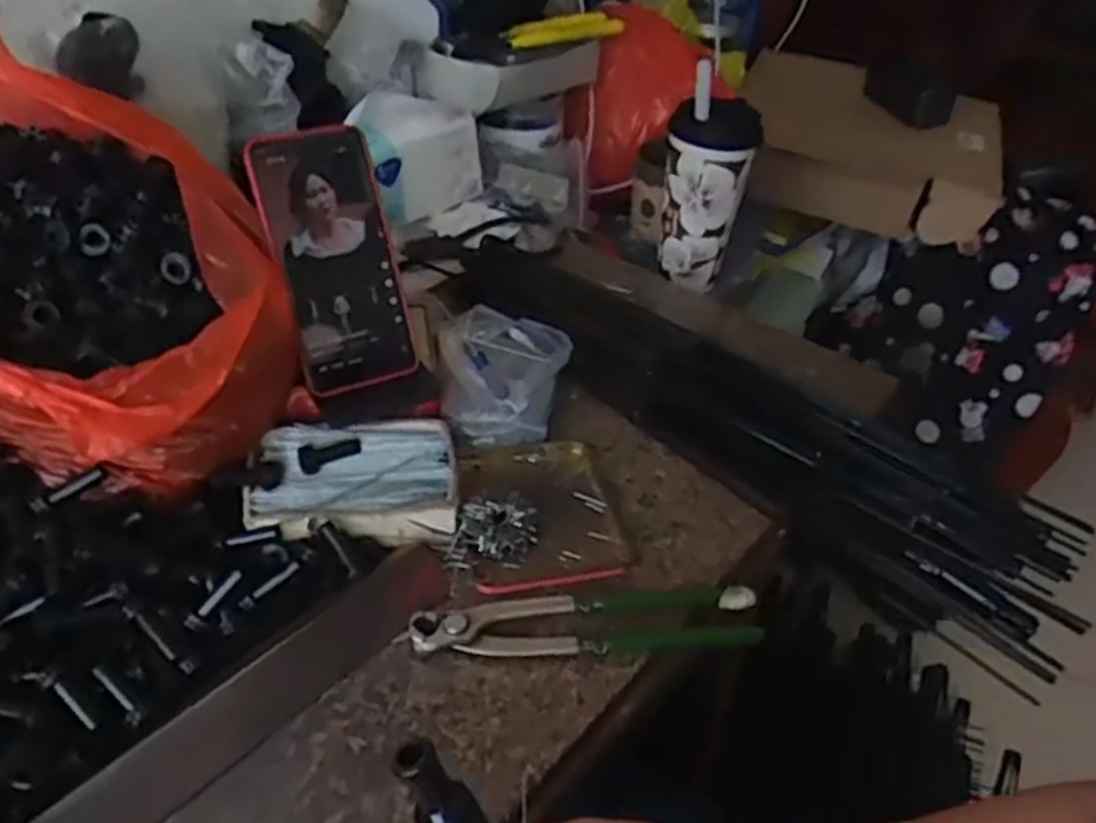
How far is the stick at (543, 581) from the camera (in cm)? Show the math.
Opposite edges: (477, 590), (626, 572)
Actual span ~ 9.1 cm
Span in the image = sqrt((626 - 477)**2 + (590 - 572)**2) = 150 px
Focal length ~ 870 px
Distance = focal length * actual span / span in the image = 870 * 9.1 / 150 = 52.8 cm
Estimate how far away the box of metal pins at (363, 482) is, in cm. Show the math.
Opposite edges: (243, 489), (456, 489)
Actual span ~ 13.6 cm
Span in the image = 456 - 243 = 213 px
Distance = focal length * actual span / span in the image = 870 * 13.6 / 213 = 55.5 cm
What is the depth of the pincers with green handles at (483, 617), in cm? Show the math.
Opposite edges: (408, 623), (755, 605)
Actual span ~ 19.9 cm
Span in the image = sqrt((755 - 408)**2 + (623 - 605)**2) = 347 px
Distance = focal length * actual span / span in the image = 870 * 19.9 / 347 = 49.9 cm
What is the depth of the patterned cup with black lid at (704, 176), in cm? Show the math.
Opposite edges: (731, 97), (669, 280)
Actual span ~ 18.9 cm
Span in the image = sqrt((731 - 669)**2 + (280 - 97)**2) = 193 px
Distance = focal length * actual span / span in the image = 870 * 18.9 / 193 = 85.2 cm
